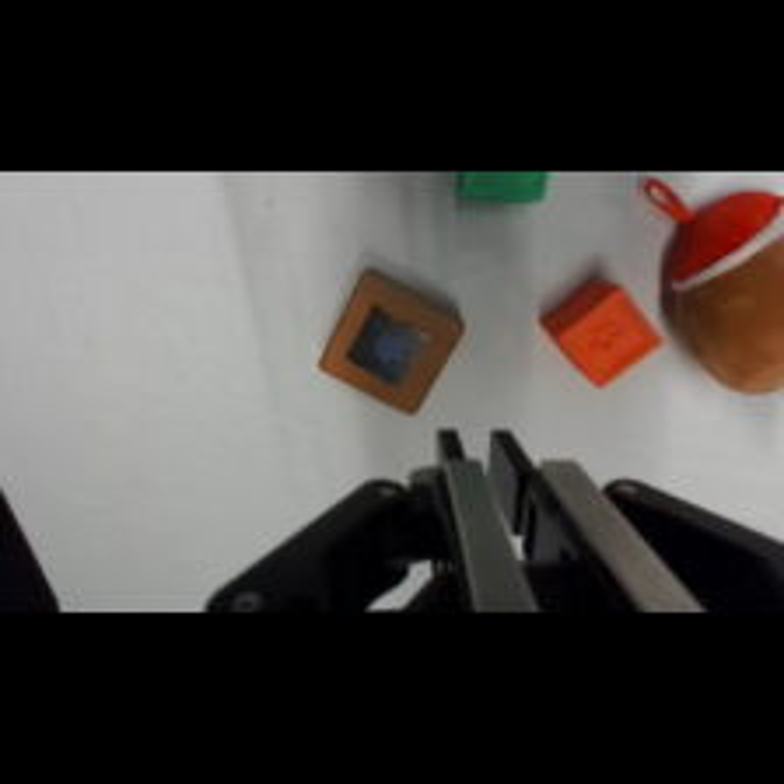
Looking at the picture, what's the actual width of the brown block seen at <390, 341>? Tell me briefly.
A grasp on the brown block seen at <390, 341> requires a jaw opening of about 8.6cm.
